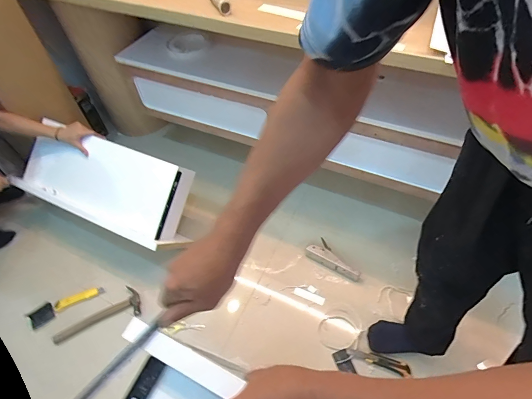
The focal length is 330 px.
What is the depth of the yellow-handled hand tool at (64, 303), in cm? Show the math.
Edges: (31, 326), (102, 287)
Real size parallel to the image plane ≈ 28.2 cm
Apparent size = √((102 - 31)² + (326 - 287)²) = 81 px
Depth = focal length · real size / apparent size = 330 · 28.2 / 81 = 114.9 cm
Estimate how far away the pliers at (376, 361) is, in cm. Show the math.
Edges: (347, 349), (412, 374)
Real size parallel to the image plane ≈ 21.0 cm
Apparent size = √((412 - 347)² + (374 - 349)²) = 70 px
Depth = focal length · real size / apparent size = 330 · 21.0 / 70 = 99.0 cm
